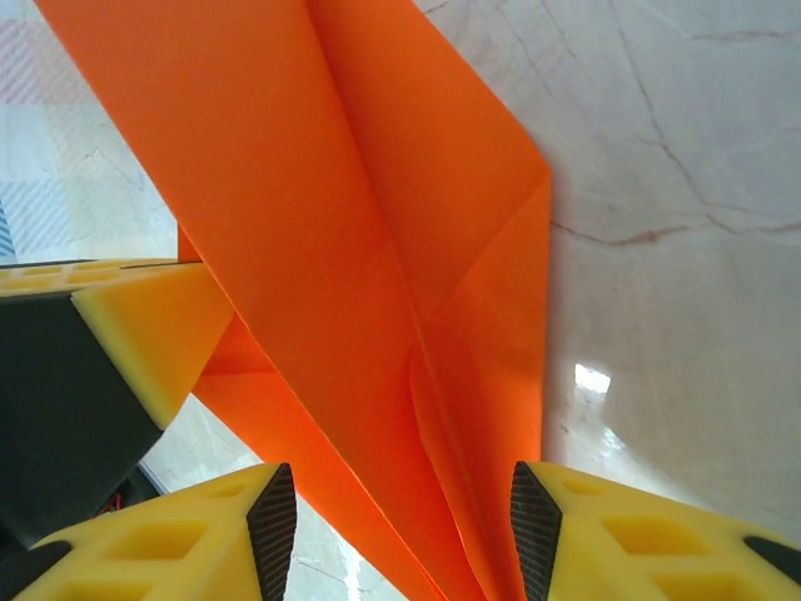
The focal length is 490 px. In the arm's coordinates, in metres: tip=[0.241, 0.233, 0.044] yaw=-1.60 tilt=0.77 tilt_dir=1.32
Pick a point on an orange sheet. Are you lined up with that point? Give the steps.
Orange sheet: pixel (357, 190)
Going straight down, the gripper lands at: (498, 419)
Offset right in the picture ≈ -0.037 m
Offset up in the picture ≈ 0.052 m
Picture right, in the arm's axes = (cos(yaw), sin(yaw)) = (cos(-1.60), sin(-1.60)) = (-0.029, -1.000)
Picture up, in the arm's axes = (-sin(yaw), cos(yaw)) = (1.000, -0.029)
Move = offset right · picture right + offset up · picture up = -0.037 · (-0.029, -1.000) + 0.052 · (1.000, -0.029) = (0.053, 0.035) m
New position = tip + move = (0.241, 0.233) + (0.053, 0.035) = (0.294, 0.268) m
Length of the move = √(0.053² + 0.035²) = 0.064 m
Lined up (within 0.02 m)? 0.064 ≥ 0.02, so no
